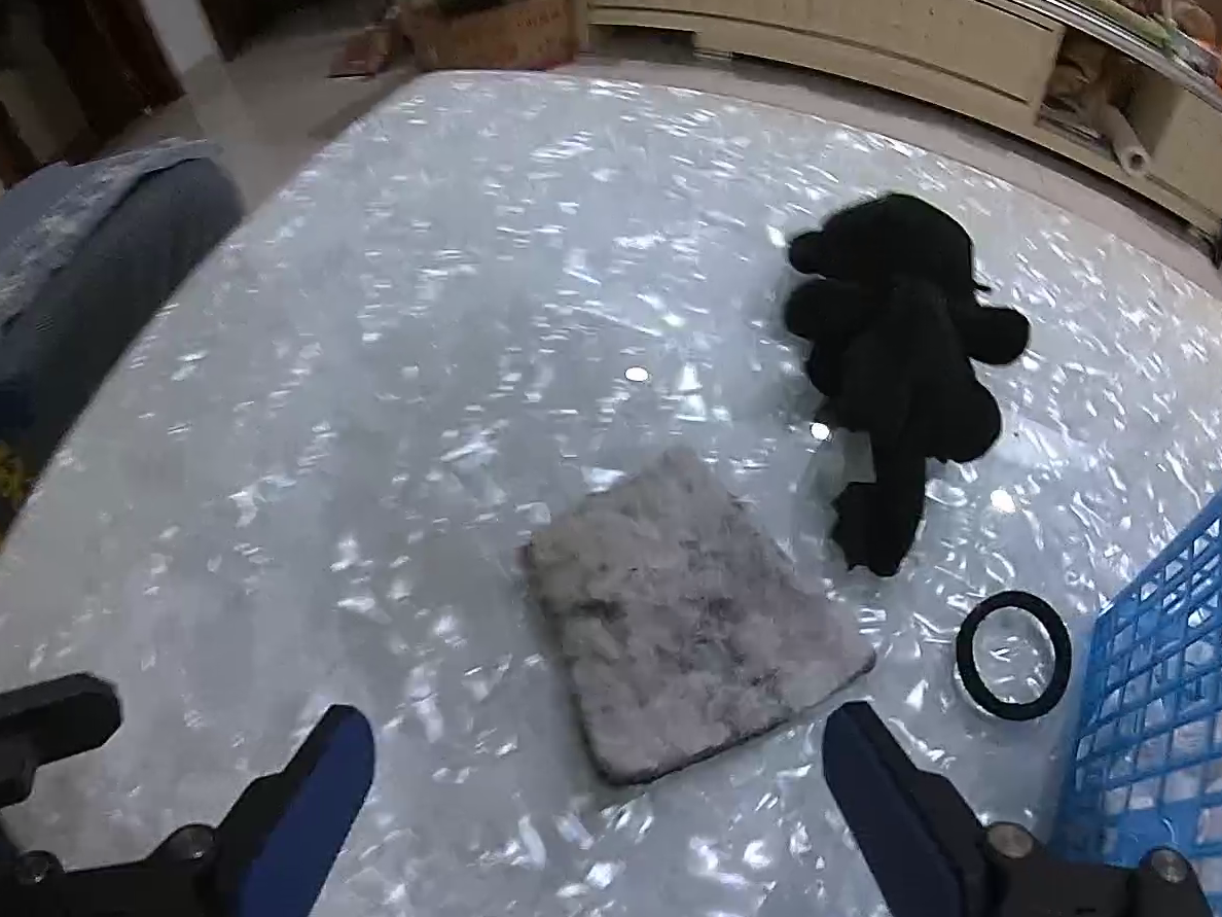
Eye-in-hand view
Question: I'd like to know the width of the white textured cloth at (689, 634). A rough figure will do.
Answer: 7 cm

